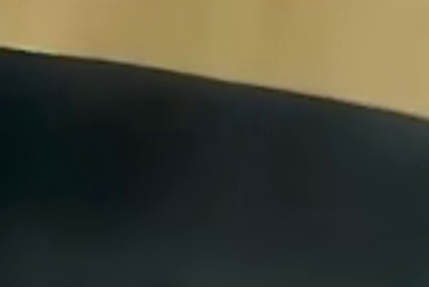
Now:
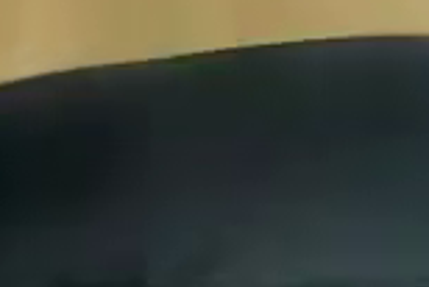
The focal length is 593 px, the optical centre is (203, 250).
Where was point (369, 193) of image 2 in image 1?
out of view
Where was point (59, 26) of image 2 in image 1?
out of view
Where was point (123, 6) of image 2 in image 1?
out of view
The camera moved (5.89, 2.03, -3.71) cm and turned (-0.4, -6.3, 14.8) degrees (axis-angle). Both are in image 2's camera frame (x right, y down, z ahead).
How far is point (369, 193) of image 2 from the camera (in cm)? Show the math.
In image 1: out of view, so can't triangulate
Depth by eye ≈ 36.1 cm
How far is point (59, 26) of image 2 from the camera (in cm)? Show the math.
In image 1: out of view, so can't triangulate
Depth by eye ≈ 130.8 cm
